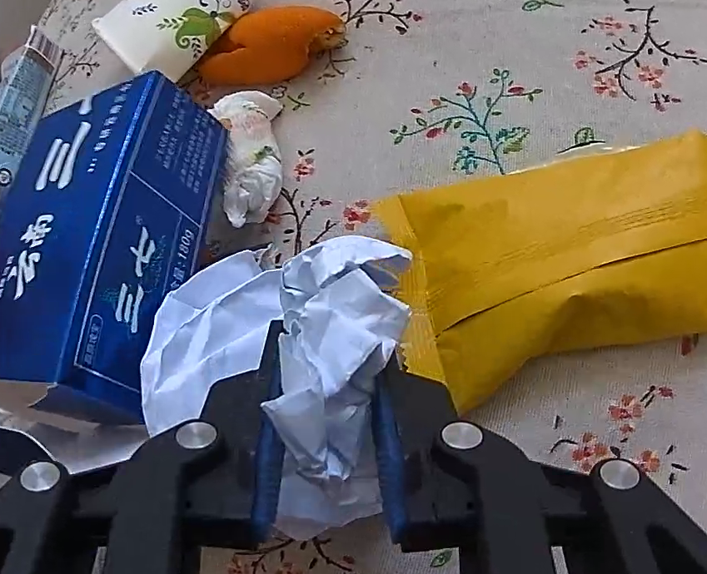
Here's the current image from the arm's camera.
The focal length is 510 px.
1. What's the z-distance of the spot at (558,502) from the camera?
3 inches
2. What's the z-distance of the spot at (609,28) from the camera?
7 inches
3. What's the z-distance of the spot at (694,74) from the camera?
6 inches
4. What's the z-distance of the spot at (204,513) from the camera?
3 inches
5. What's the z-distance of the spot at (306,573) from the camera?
6 inches
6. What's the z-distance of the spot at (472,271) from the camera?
6 inches
